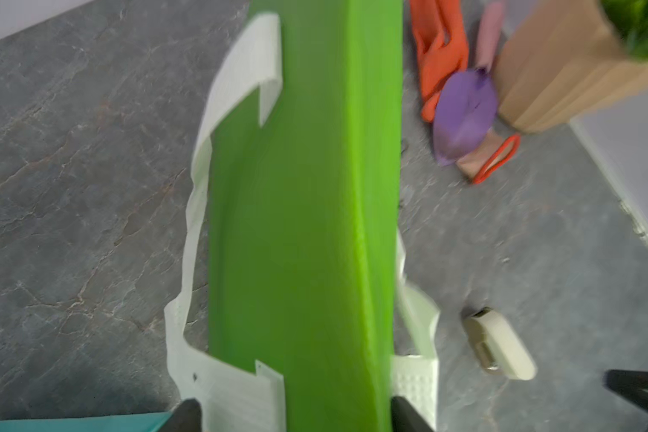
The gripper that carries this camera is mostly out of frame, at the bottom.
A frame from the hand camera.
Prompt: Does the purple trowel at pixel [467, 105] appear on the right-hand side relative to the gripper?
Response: Yes

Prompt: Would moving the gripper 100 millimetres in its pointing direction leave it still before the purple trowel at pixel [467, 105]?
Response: Yes

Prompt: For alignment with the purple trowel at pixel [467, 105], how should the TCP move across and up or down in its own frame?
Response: 203 millimetres to the right and 80 millimetres up

